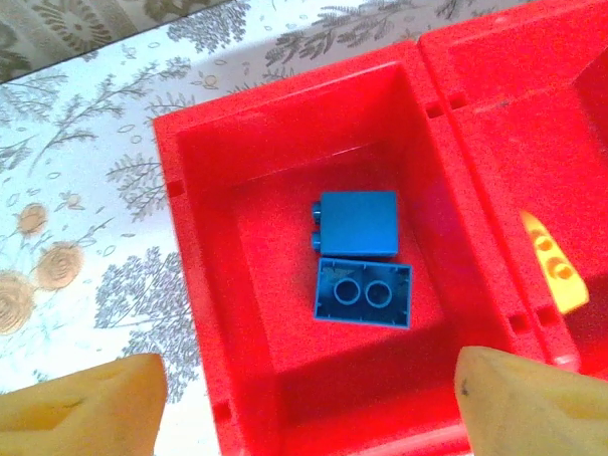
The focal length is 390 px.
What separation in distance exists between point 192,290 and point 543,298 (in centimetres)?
13.1

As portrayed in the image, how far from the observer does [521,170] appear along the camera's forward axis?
22.7 cm

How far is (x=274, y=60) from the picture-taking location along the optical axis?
0.260 m

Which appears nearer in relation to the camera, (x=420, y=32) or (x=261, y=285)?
(x=261, y=285)

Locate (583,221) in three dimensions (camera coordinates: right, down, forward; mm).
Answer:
(157, -4, 218)

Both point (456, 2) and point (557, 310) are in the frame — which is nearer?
point (557, 310)

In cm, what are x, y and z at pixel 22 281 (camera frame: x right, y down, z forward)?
(-17.7, 3.4, 24.4)

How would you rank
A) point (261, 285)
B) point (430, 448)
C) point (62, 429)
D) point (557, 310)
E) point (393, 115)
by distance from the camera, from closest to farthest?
1. point (62, 429)
2. point (557, 310)
3. point (430, 448)
4. point (393, 115)
5. point (261, 285)

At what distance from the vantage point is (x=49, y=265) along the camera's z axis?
244 millimetres

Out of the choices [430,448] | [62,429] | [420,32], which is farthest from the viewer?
[420,32]

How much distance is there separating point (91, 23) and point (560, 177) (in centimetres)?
32.0

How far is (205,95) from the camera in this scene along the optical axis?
25.9 cm

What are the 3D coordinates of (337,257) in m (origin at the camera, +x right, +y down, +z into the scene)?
(0.018, 0.016, 0.208)

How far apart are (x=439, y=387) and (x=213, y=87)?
0.228m

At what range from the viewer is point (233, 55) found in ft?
0.865

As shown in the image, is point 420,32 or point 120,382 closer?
point 120,382

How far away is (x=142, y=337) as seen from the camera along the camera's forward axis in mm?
230

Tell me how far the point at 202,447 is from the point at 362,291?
12.4 centimetres

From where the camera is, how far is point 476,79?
199mm

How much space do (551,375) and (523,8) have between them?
0.524 ft

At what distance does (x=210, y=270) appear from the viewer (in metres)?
0.161

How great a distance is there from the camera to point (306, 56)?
0.258 m

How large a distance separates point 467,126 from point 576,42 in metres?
0.092
